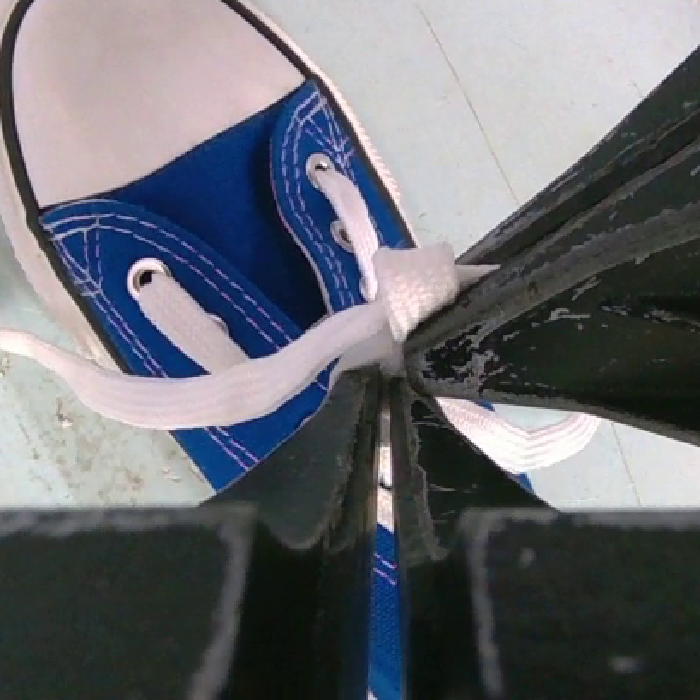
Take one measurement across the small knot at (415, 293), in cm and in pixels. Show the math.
Actual span ≈ 1.2 cm
Endpoints: (376, 297), (460, 289)
Span in the image = √((460 − 376)² + (297 − 289)²) = 84 px
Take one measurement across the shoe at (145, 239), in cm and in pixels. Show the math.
Actual span ≈ 10.0 cm
Endpoints: (38, 360), (306, 58)
Span in the image = √((306 − 38)² + (360 − 58)²) = 404 px
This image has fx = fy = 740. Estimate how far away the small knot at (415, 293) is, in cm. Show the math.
Depth = focal length × actual span ÷ span in the image = 740 × 1.2 ÷ 84 = 10.6 cm
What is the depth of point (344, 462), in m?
0.091
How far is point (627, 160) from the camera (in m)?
0.094
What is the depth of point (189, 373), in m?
0.156
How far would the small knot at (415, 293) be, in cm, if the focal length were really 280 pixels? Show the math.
Depth = focal length × actual span ÷ span in the image = 280 × 1.2 ÷ 84 = 4.0 cm
